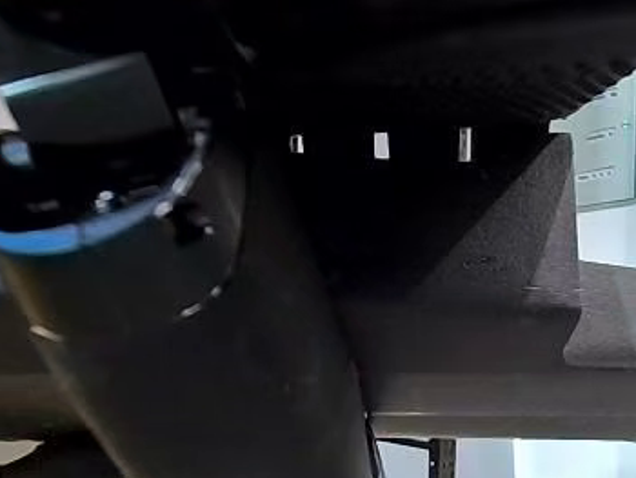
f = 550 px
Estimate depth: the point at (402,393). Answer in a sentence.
The distance from the camera to the point at (402,393) is 0.089 m.

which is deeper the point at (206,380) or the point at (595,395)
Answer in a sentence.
Of the pair the point at (206,380) and the point at (595,395), the one farther out is the point at (595,395).

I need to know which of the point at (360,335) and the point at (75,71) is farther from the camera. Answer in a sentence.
Of the two, the point at (360,335) and the point at (75,71), the farther is the point at (360,335).

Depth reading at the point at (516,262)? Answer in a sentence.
The estimated depth of the point at (516,262) from the camera is 0.079 m.

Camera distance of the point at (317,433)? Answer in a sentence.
The distance between the camera and the point at (317,433) comes out to 0.072 m.

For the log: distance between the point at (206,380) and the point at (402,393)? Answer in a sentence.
The estimated distance from the point at (402,393) to the point at (206,380) is 0.038 m.

